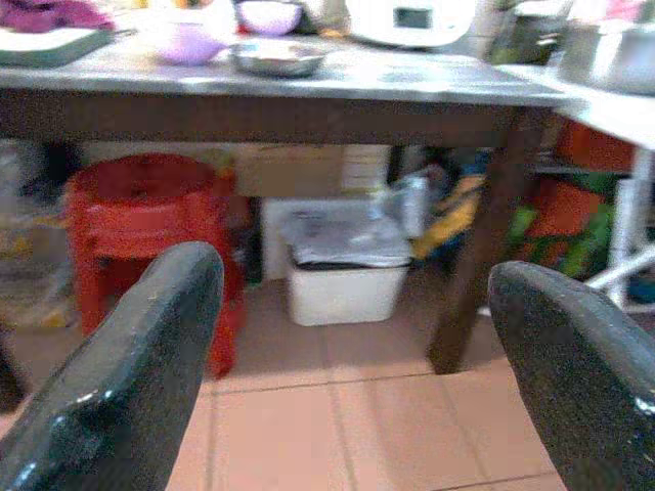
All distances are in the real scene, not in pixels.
Q: Please compute the straight-line distance between pixel (312, 218) and pixel (130, 193).
A: 49.8 cm
Q: Please compute the straight-line distance between pixel (154, 412) and pixel (157, 328).
A: 1.3 cm
Q: Please compute the straight-line distance between pixel (493, 310) and pixel (30, 202).
A: 119.7 cm
